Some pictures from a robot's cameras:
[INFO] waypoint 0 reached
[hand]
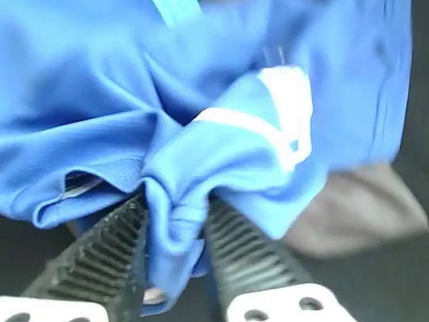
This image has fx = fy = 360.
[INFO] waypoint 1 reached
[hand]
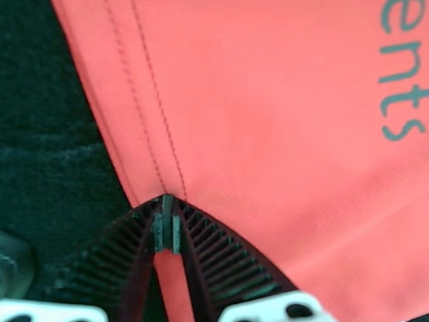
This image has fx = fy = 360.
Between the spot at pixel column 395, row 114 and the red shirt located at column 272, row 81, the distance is 49 mm.
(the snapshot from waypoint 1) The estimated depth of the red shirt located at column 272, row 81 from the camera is 115 mm.
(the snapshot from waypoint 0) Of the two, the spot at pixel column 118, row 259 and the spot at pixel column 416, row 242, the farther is the spot at pixel column 416, row 242.
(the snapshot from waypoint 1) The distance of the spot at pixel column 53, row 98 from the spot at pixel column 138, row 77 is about 27 mm.
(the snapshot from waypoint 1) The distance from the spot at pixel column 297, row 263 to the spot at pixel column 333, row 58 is 79 mm.
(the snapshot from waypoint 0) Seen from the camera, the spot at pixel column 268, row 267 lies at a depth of 92 mm.
